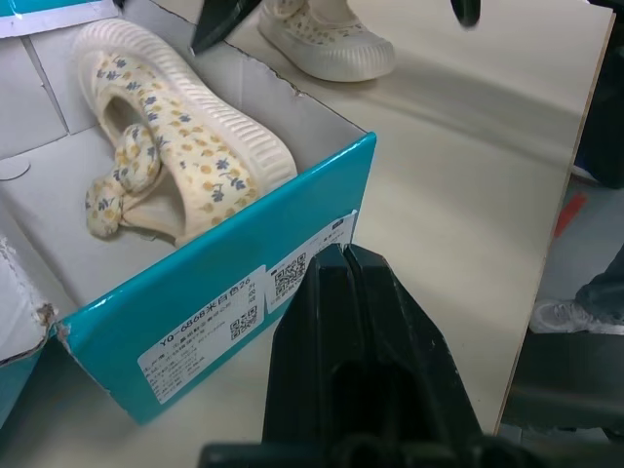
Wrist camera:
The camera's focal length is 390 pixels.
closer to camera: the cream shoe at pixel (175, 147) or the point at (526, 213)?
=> The cream shoe at pixel (175, 147).
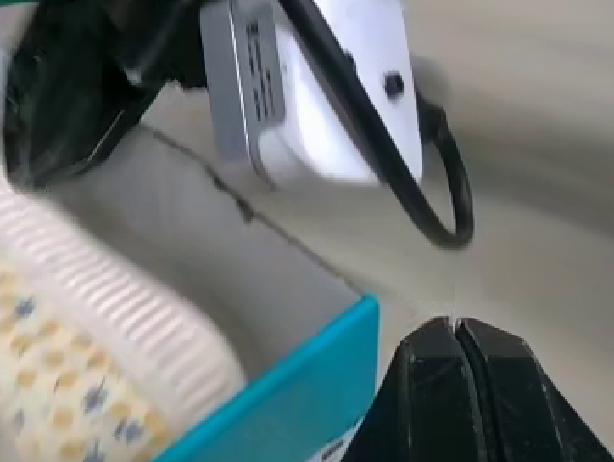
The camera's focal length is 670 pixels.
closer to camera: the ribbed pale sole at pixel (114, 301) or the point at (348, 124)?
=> The point at (348, 124).
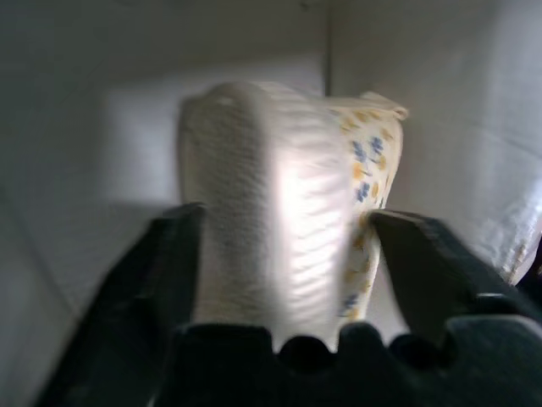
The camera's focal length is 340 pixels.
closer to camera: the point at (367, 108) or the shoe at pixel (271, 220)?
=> The shoe at pixel (271, 220).
